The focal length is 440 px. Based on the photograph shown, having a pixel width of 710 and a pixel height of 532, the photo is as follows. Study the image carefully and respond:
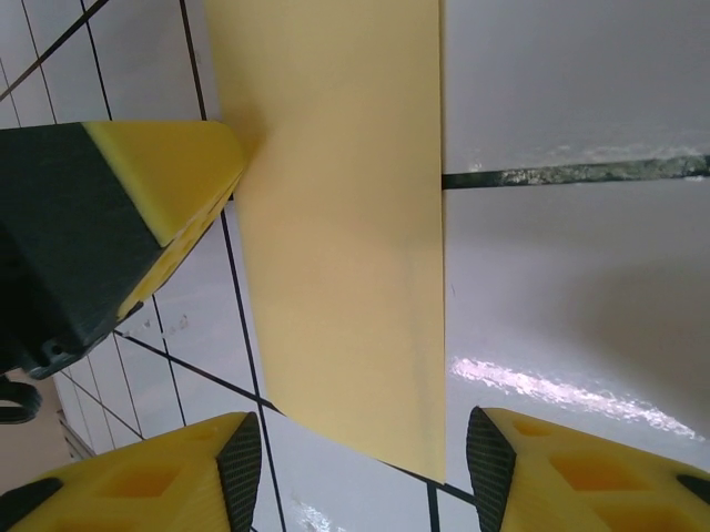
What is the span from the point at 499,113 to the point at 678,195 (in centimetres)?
4.1

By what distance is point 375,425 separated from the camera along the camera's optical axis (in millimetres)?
161

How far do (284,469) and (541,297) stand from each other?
6.49 inches

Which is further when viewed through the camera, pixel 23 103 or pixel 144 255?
pixel 23 103

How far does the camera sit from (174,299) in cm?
25.2

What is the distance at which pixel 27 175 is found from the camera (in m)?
0.11

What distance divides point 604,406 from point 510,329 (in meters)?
0.03

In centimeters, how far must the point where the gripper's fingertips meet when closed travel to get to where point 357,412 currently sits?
7.6

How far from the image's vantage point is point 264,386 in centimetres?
20.9

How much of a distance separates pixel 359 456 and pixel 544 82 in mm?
144

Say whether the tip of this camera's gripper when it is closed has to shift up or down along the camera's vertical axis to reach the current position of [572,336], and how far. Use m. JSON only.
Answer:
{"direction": "up", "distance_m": 0.019}

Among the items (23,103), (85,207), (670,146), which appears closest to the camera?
(670,146)

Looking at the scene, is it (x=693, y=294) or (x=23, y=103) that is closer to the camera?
(x=693, y=294)

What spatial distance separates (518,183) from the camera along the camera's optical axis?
0.10 m

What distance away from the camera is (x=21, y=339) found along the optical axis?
120 mm

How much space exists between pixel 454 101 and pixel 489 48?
14 millimetres

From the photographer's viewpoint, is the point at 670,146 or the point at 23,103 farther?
the point at 23,103

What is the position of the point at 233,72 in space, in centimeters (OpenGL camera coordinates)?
(-4.5, 7.4, -16.3)

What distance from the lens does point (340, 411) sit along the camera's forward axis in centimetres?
17.4

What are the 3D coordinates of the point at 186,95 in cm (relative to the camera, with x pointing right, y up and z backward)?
(-7.2, 7.6, -18.8)

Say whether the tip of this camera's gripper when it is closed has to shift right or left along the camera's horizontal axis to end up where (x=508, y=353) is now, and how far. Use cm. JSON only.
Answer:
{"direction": "right", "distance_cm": 3.9}

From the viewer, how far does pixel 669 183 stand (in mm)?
84

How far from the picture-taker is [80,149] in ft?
0.35

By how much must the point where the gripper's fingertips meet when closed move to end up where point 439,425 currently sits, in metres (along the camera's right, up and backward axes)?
(0.025, -0.015, -0.047)

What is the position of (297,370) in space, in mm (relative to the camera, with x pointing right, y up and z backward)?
(-24, -43, -187)

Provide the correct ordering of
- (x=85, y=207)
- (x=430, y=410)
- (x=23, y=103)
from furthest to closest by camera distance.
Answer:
(x=23, y=103) > (x=430, y=410) > (x=85, y=207)

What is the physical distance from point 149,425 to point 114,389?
68 mm
